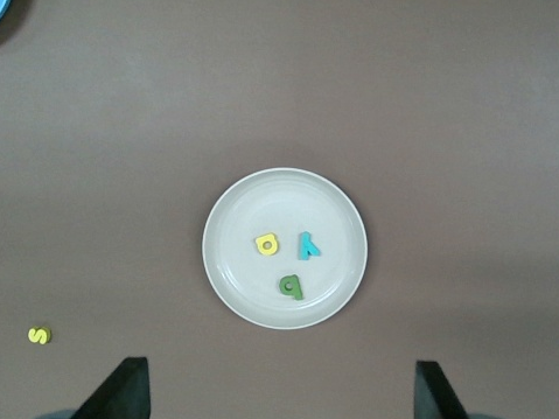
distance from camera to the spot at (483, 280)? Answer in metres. 0.547
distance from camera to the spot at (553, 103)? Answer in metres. 0.513
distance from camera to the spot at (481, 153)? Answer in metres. 0.530
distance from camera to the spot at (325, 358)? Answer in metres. 0.582
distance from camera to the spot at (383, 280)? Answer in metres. 0.561
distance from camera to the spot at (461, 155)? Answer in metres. 0.533
